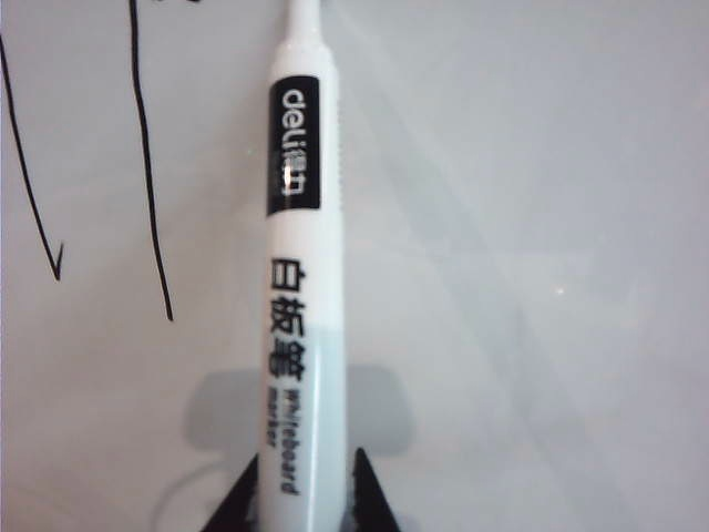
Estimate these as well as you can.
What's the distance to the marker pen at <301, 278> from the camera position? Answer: 8.7 centimeters
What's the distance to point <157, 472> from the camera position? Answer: 23.3 centimeters
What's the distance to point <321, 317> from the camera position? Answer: 8.6 centimeters
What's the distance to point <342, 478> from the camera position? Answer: 8.3 centimeters
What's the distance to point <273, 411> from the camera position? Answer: 8.2 centimeters
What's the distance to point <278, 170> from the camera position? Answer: 9.3 centimeters
